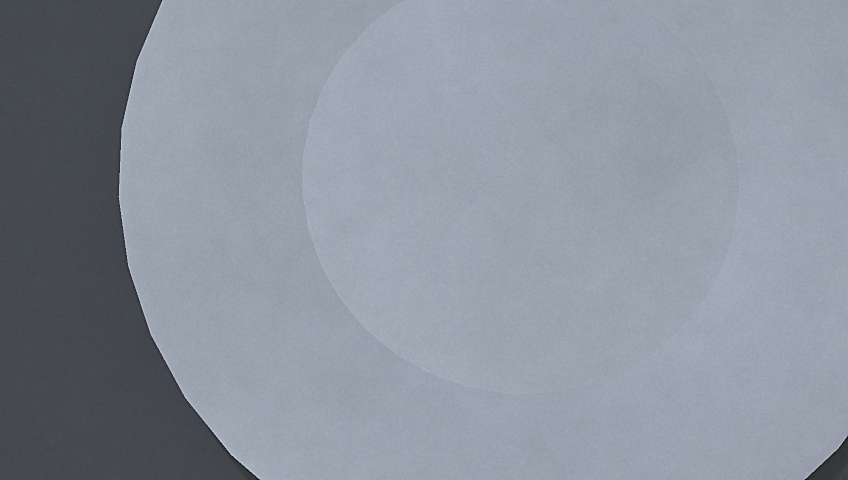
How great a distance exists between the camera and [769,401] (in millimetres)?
245

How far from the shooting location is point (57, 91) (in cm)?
27.5

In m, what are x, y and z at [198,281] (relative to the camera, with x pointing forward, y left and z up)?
(0.250, 0.055, -0.010)

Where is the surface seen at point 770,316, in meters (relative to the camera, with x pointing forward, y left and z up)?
(0.253, -0.086, -0.019)

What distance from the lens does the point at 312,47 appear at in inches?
10.61

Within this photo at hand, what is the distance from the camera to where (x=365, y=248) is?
0.263 m

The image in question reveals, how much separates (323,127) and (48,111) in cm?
7.5

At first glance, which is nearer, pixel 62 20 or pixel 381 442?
pixel 381 442

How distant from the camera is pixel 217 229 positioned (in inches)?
10.04

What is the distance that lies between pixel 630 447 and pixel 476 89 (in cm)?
10.0

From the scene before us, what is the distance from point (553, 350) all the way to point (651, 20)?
93 mm

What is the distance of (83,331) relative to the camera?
26.3 centimetres

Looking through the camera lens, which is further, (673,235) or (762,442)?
(673,235)

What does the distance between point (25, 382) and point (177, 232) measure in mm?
58

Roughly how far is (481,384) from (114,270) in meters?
0.100

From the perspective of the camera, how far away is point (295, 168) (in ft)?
0.873

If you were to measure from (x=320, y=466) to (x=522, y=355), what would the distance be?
58mm

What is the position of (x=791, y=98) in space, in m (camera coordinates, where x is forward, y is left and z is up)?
(0.263, -0.095, 0.037)

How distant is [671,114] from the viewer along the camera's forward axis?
0.882 ft

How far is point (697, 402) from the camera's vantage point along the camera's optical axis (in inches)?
9.82
